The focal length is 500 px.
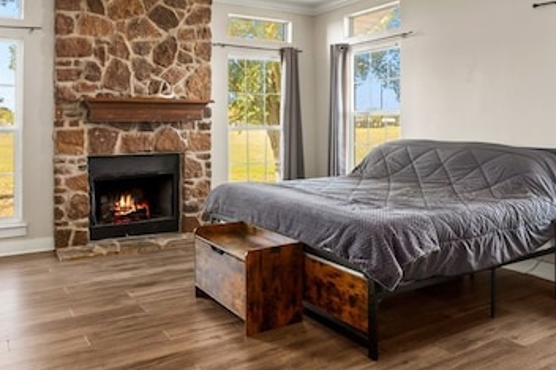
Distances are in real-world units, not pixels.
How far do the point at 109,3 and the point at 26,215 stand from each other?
2350mm

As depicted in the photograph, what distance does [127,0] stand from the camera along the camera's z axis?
17.2ft

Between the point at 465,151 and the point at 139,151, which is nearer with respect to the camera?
the point at 465,151

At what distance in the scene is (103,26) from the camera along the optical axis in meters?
5.16

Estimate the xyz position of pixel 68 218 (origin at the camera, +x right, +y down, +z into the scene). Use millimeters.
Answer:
(-2152, 332, 5214)

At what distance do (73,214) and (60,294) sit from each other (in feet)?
4.91

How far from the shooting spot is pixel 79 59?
5.07 metres

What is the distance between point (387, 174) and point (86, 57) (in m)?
3.29

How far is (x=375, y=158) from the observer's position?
16.5 ft

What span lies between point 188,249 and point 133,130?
1.42 m

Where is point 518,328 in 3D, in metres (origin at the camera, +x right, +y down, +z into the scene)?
(1.50, 0.88, 3.25)

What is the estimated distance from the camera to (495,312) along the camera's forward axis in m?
3.49

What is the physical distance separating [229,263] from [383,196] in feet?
4.15

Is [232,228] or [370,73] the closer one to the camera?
[232,228]

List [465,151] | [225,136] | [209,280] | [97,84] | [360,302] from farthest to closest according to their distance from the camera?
[225,136], [97,84], [465,151], [209,280], [360,302]

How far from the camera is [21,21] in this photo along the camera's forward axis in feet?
16.0

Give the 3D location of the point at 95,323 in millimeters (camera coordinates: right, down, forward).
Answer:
(-1183, 881, 3359)

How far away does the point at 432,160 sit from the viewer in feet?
14.8

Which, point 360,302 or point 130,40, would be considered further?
point 130,40

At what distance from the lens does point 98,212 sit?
217 inches

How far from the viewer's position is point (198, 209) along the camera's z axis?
233 inches

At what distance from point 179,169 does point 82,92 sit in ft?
4.46

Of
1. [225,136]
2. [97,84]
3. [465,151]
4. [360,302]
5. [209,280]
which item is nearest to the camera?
[360,302]
